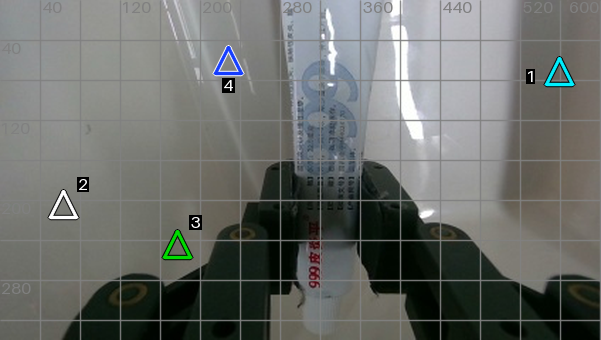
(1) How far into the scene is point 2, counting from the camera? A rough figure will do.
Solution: about 6 inches
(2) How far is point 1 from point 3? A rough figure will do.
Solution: about 8 inches
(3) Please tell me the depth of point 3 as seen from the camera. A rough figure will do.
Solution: about 7 inches
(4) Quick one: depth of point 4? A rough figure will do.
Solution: about 5 inches
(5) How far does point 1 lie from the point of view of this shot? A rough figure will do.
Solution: about 5 inches
